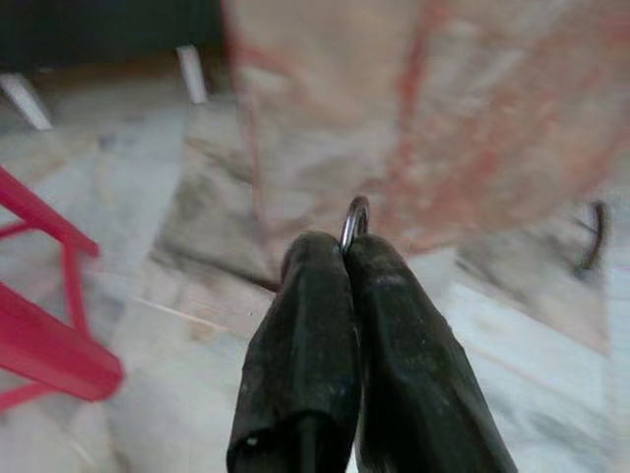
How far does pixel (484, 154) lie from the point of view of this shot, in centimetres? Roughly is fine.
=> 43 centimetres.
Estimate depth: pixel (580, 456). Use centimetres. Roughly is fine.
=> 67 centimetres.
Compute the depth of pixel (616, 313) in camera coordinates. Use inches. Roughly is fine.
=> 32 inches.
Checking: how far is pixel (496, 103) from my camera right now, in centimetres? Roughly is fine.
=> 37 centimetres.
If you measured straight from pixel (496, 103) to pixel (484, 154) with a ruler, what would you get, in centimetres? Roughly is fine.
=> 7 centimetres.
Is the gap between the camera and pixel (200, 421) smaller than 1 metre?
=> Yes.
